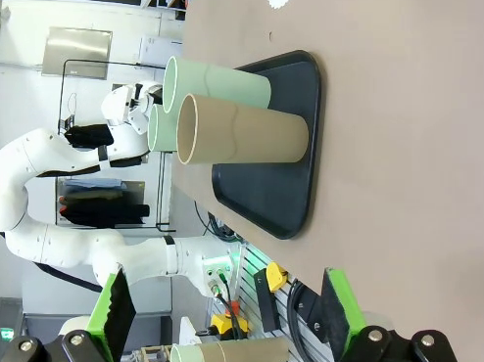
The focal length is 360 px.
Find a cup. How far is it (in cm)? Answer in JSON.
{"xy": [219, 131], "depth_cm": 39.6}
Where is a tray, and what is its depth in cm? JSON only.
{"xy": [267, 193], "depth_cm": 55.1}
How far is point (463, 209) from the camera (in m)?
0.243
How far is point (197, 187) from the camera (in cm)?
88.0
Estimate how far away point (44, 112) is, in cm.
383.1
